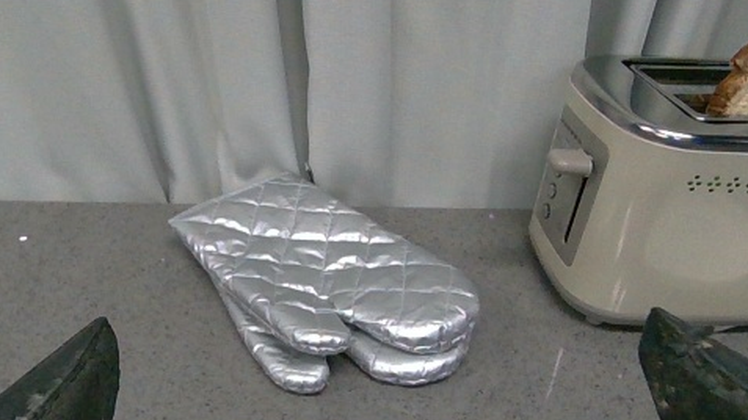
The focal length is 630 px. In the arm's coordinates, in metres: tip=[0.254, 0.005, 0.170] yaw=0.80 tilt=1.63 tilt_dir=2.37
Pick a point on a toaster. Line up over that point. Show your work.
Toaster: at (670, 207)
Going straight down, the gripper lands: below the image
Error right in the image ≈ 0.254 m
Error up in the image ≈ 0.322 m
Image right, in the arm's axes = (cos(yaw), sin(yaw)) = (cos(0.80), sin(0.80)) = (0.697, 0.717)
Image up, in the arm's axes = (-sin(yaw), cos(yaw)) = (-0.717, 0.697)
Move = error right × image right + error up × image up = 0.254 × (0.697, 0.717) + 0.322 × (-0.717, 0.697) = (-0.054, 0.407) m
Target = tip + move = (0.254, 0.005) + (-0.054, 0.407) = (0.200, 0.412) m
Distance to move = √((-0.054)² + 0.407²) = 0.411 m
Lined up before moving (within 0.02 m)? 0.411 ≥ 0.02, so no
